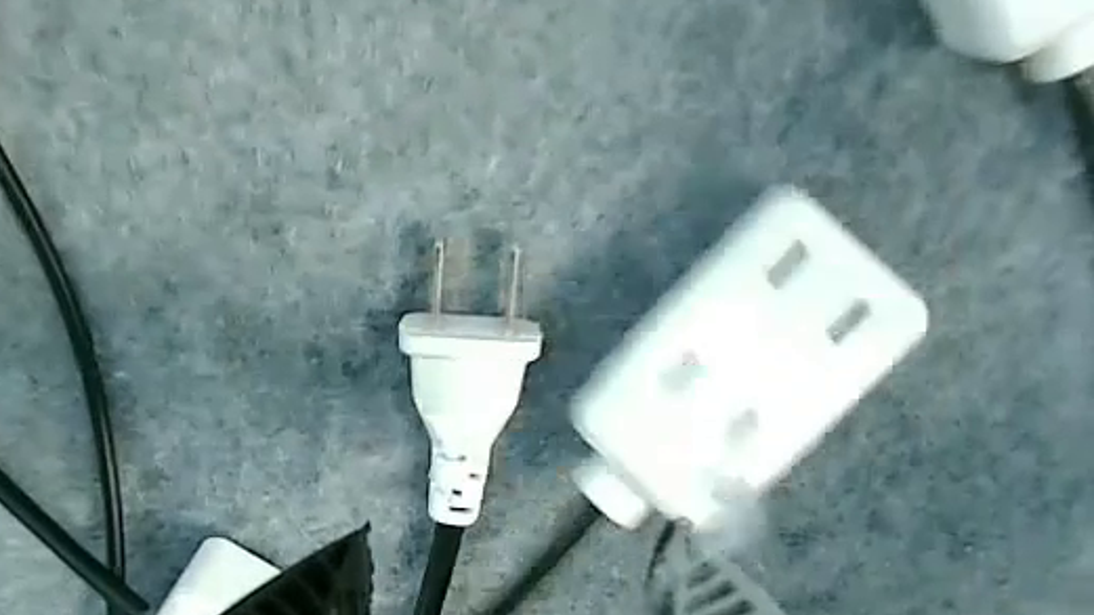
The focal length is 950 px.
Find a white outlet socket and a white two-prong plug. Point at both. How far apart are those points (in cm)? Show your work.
White outlet socket: pixel (748, 378), depth ~ 15.4 cm
White two-prong plug: pixel (469, 341), depth ~ 16.3 cm
Difference across the image ~ 4.5 cm
Depth difference = 16.3 - 15.4 = 0.9 cm
Total distance = sqrt(difference across the image**2 + depth difference**2) = sqrt(4.5**2 + 0.9**2) = 4.6 cm
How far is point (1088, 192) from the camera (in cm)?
16.0
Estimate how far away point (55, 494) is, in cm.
19.0
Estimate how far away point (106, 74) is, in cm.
15.8
